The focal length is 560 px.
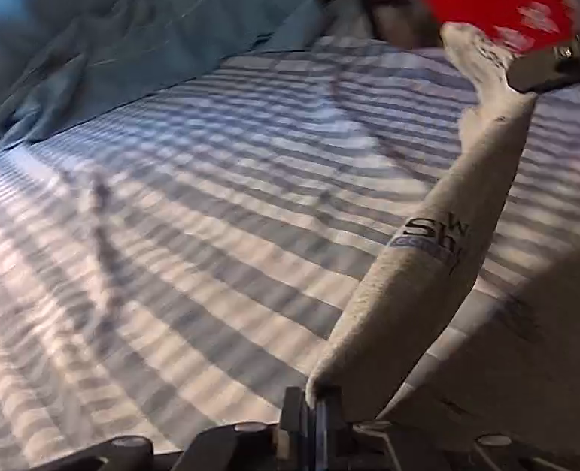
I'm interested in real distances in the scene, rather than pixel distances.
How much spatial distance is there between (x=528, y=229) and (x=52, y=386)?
15.82 inches

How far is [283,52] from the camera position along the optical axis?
105.3cm

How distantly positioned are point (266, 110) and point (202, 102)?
0.15m

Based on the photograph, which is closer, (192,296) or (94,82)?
(192,296)

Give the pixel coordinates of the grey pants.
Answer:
(426, 265)

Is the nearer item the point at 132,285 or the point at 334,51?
the point at 132,285

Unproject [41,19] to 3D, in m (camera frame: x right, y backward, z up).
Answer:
(-0.631, -1.243, 0.554)

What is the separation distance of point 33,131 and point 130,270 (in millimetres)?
598

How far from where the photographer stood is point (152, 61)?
1.15m

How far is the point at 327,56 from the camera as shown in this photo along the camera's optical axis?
3.230 ft

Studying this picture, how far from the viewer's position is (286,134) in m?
0.71

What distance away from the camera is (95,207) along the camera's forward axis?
630 millimetres

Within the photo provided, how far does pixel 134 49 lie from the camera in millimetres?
1197

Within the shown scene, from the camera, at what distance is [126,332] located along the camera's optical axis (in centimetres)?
42.8

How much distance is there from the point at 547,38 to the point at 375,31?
44.1 centimetres

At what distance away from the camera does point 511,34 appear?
73.7 cm

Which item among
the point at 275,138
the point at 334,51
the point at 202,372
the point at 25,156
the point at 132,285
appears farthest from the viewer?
the point at 334,51

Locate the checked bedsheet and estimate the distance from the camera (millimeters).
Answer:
[42, 318], 465 millimeters

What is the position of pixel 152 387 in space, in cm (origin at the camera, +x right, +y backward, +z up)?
(-9.6, -36.9, -10.4)
